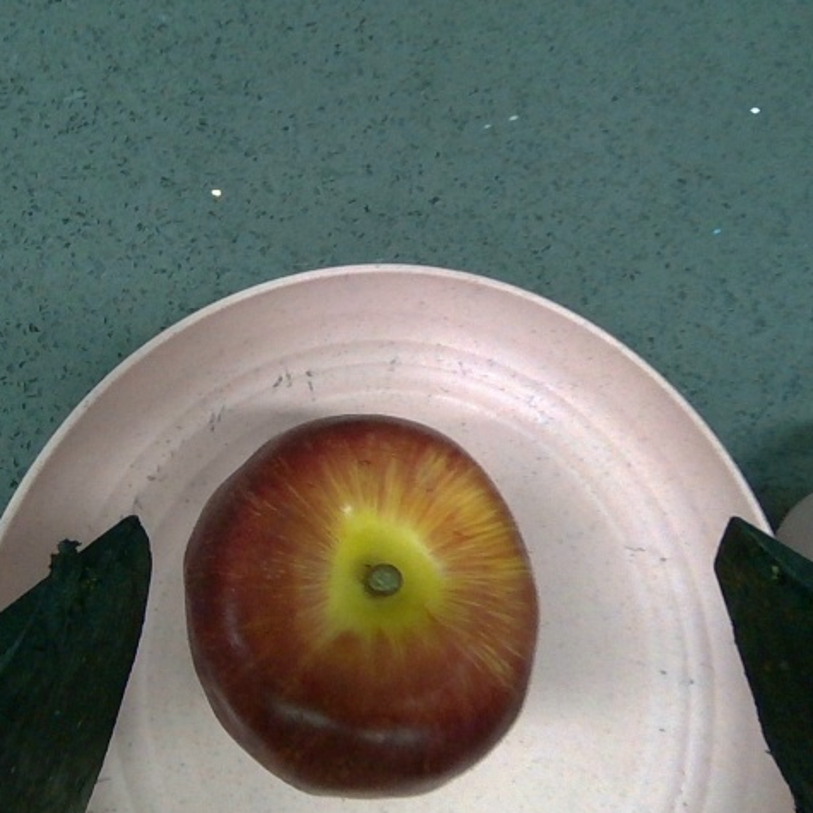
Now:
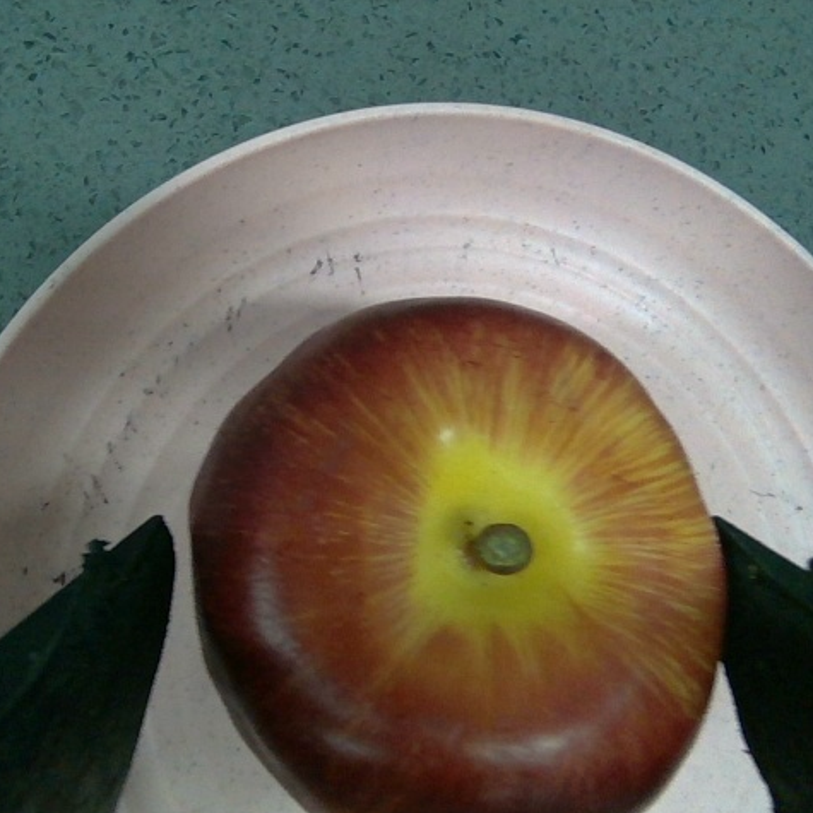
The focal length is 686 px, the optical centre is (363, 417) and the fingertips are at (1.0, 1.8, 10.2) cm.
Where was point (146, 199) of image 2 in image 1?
[150, 343]
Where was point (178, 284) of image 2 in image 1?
[174, 399]
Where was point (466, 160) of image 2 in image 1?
[388, 301]
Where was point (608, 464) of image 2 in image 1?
[451, 524]
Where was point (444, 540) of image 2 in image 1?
[348, 575]
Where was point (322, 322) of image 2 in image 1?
[281, 424]
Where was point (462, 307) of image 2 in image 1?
[363, 423]
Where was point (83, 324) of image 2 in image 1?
[104, 430]
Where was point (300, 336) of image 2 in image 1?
[264, 435]
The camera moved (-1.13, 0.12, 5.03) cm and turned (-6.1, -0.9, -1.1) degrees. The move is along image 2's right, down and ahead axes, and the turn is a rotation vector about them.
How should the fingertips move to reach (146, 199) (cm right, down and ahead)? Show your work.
Same point in image 1: (150, 343)
Lens distortion: small
Without the rotation = (150, 343) rotated by (6.1, 0.9, 1.1) degrees = (160, 264)
Shift in y = 264 - 199 = 65 px
Pixels from centre = 264 - 417 = -153 px
Depth = (focal length × move down - pixels from centre × move ahead) / shift = (686 × 0.12 - (-153) × 5.03) / 65 = (82.32 - (-769.59)) / 65 = 851.91 / 65 = 13.1 cm
Right of the camera = (x - centre x) × depth / focal length = (146 - 363) × 13.1 / 686 = -4.1 cm
Down from the camera = (y - centre y) × depth / focal length = (199 - 417) × 13.1 / 686 = -4.2 cm
Offset = (right, down, depth) - fingertips = (-4.1, -4.2, 13.1) - (1.0, 1.8, 10.2) = (-5.1, -6.0, 2.9) cm
If I closed now, would that point be between the fingertips? no
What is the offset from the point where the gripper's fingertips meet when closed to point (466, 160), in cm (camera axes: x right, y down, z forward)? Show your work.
Same point in image 1: (388, 301)
Lens distortion: small
Without the rotation = (388, 301) rotated by (6.1, 0.9, 1.1) degrees = (403, 225)
Shift in y = 225 - 160 = 65 px
Pixels from centre = 225 - 417 = -192 px
Depth = (focal length × move down - pixels from centre × move ahead) / shift = (686 × 0.12 - (-192) × 5.03) / 65 = (82.32 - (-965.76)) / 65 = 1048.08 / 65 = 16.1 cm
Right of the camera = (x - centre x) × depth / focal length = (466 - 363) × 16.1 / 686 = 2.4 cm
Down from the camera = (y - centre y) × depth / focal length = (160 - 417) × 16.1 / 686 = -6.0 cm
Offset = (right, down, depth) - fingertips = (2.4, -6.0, 16.1) - (1.0, 1.8, 10.2) = (1.4, -7.8, 5.9) cm
If I closed now, would that point be between the fingertips? no
